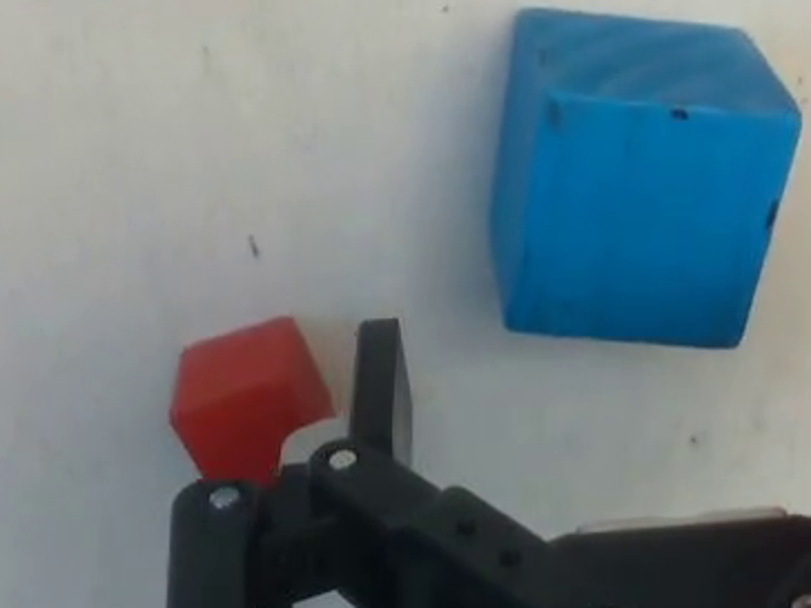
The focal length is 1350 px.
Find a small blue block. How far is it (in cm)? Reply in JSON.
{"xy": [647, 132], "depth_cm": 24.8}
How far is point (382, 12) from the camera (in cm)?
28.4
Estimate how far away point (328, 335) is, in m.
0.328
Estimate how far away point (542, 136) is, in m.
0.248
